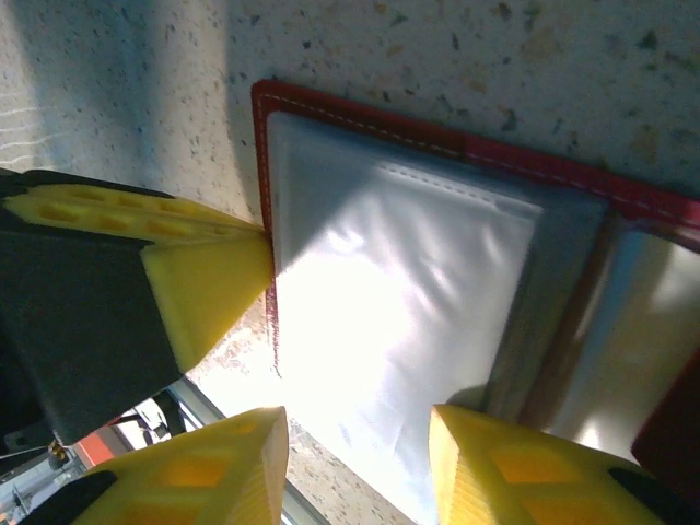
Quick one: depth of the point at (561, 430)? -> 8.1 cm
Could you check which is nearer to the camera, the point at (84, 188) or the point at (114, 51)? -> the point at (84, 188)
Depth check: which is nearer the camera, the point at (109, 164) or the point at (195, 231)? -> the point at (195, 231)
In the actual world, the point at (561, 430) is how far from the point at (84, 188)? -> 13.4 cm
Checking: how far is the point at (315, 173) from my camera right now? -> 9.1 cm
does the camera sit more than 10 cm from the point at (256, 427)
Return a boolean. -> false
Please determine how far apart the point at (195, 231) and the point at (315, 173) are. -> 4.0 cm
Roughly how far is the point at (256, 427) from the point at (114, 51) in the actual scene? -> 14.5 cm
